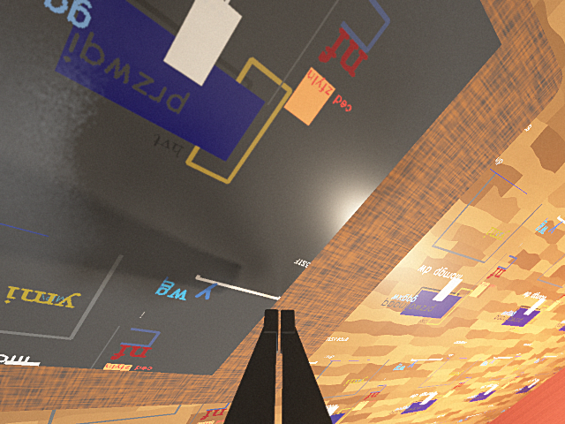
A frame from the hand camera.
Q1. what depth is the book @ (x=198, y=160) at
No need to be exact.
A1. Somewhere near 0.11 meters.

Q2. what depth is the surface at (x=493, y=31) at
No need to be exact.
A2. Somewhere near 0.12 meters.

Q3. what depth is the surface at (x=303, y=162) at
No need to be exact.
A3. Somewhere near 0.13 meters.

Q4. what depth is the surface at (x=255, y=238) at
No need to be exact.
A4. Somewhere near 0.14 meters.

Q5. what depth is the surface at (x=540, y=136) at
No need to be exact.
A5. Somewhere near 0.19 meters.

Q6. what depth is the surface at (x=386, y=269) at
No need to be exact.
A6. Somewhere near 0.22 meters.

